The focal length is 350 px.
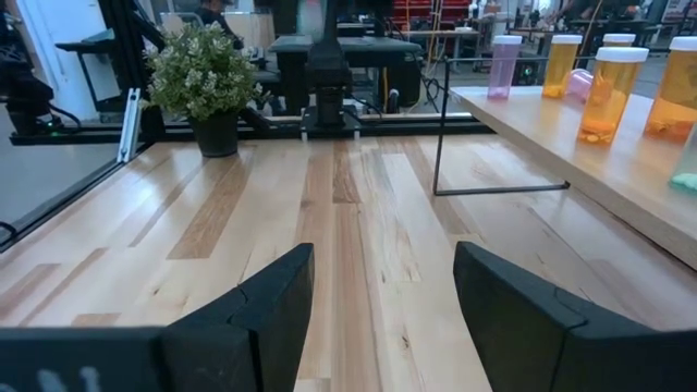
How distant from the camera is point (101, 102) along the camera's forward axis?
3904mm

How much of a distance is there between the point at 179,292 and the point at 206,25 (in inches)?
17.17

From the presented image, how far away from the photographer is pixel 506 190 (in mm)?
514

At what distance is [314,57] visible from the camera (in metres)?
0.670

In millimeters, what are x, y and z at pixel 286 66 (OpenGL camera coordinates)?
(-199, 393, -1060)

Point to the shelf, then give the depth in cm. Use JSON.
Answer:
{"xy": [610, 179], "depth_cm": 19.8}

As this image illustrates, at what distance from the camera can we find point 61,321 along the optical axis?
0.298 metres

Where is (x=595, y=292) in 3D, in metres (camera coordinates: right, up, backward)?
(0.225, -0.089, -0.325)

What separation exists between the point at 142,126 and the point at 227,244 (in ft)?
1.521

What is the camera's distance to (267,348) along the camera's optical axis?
66mm

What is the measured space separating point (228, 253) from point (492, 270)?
0.349 meters

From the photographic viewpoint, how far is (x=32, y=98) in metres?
0.698

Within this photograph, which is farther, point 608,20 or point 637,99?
point 608,20

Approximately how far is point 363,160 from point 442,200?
0.185 meters

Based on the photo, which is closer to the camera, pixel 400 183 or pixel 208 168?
pixel 400 183

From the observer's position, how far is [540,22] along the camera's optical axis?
14.382 feet

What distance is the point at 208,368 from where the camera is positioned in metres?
0.045

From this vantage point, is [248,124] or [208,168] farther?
[248,124]
